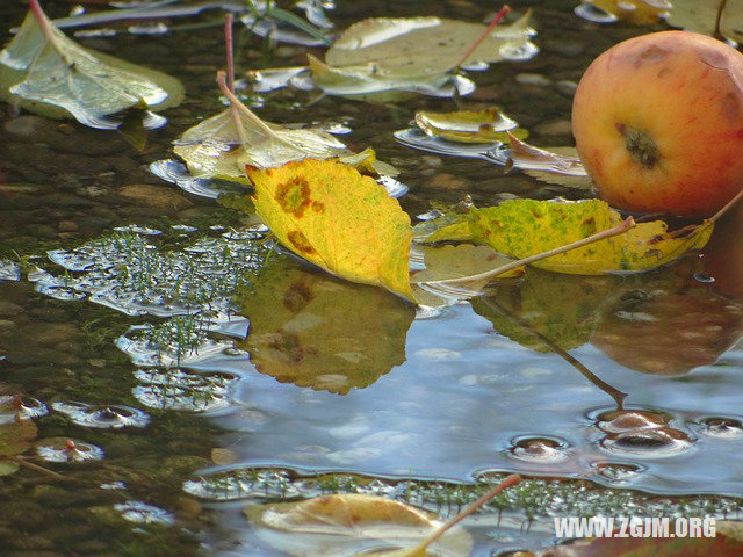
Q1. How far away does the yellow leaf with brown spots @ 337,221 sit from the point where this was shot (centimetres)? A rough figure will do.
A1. 54 cm

